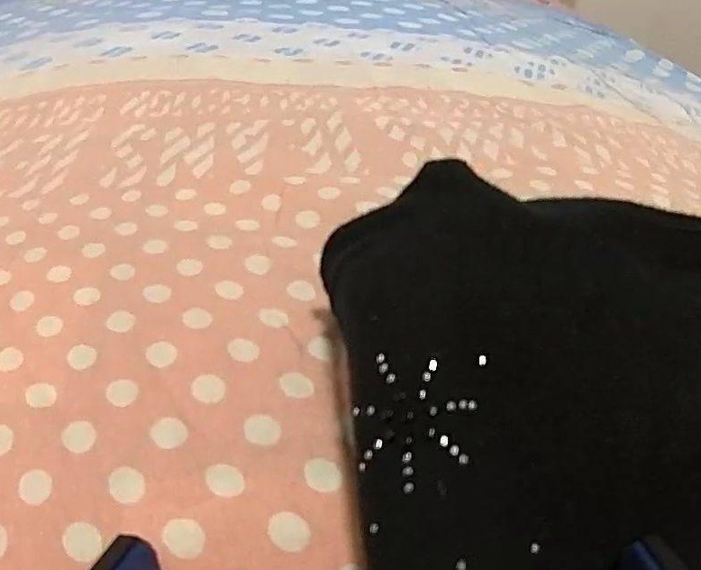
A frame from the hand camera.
Prompt: From this vantage point, how far off is pixel (17,461)?
A) 36 millimetres
B) 223 millimetres
C) 67 millimetres
D) 122 millimetres
Response: D) 122 millimetres

Prompt: From this vantage point, how far off is pixel (277,445)?
A) 140 millimetres
B) 81 millimetres
C) 46 millimetres
Response: A) 140 millimetres

Prompt: From this vantage point, how far off is pixel (138,218)?
A) 23 millimetres
B) 104 millimetres
C) 221 millimetres
D) 49 millimetres
Response: C) 221 millimetres

Prompt: From this vantage point, how far off is pixel (122,193)?
A) 238 millimetres
B) 480 millimetres
Response: A) 238 millimetres

Prompt: From this vantage point, how far off is pixel (195,213)?
A) 155 millimetres
B) 228 millimetres
Response: B) 228 millimetres

Prompt: From this vantage point, how far off is pixel (377,318)?
A) 76 millimetres
B) 138 millimetres
Response: B) 138 millimetres

